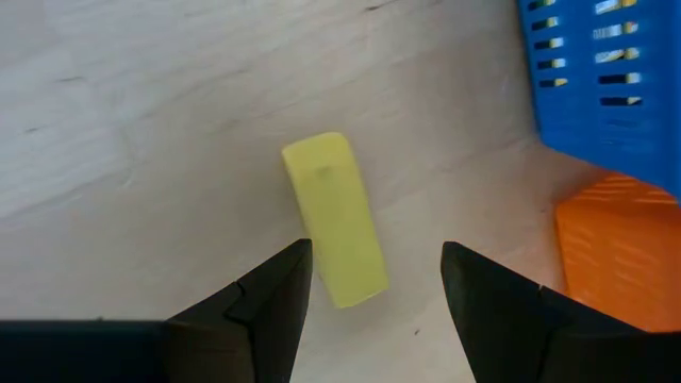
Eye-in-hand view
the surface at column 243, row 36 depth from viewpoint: 104 mm.
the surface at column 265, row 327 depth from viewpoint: 64 mm.
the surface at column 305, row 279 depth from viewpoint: 95 mm.
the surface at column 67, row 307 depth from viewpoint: 103 mm.
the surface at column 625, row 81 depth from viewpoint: 99 mm.
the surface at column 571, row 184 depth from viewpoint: 165 mm.
